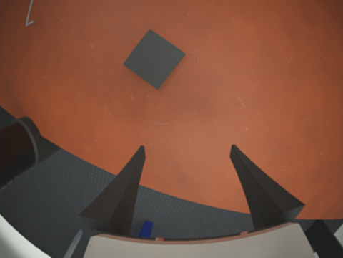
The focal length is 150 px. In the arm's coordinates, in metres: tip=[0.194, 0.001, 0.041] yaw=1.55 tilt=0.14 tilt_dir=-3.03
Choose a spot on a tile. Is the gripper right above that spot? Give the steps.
Tile: at (153, 59)
Spot straight below the gripper: (186, 136)
Offset right in the picture ≈ -0.034 m
Offset up in the picture ≈ 0.084 m
Picture right, in the arm's axes = (cos(yaw), sin(yaw)) = (cos(1.55), sin(1.55)) = (0.021, 1.000)
Picture up, in the arm's axes = (-sin(yaw), cos(yaw)) = (-1.000, 0.021)
Move = offset right × picture right + offset up × picture up = -0.034 × (0.021, 1.000) + 0.084 × (-1.000, 0.021) = (-0.085, -0.032) m
Goal = tip + move = (0.194, 0.001) + (-0.085, -0.032) = (0.109, -0.031) m
Distance to move = √((-0.085)² + (-0.032)²) = 0.091 m
Lined up (within 0.02 m)? 0.091 ≥ 0.02, so no
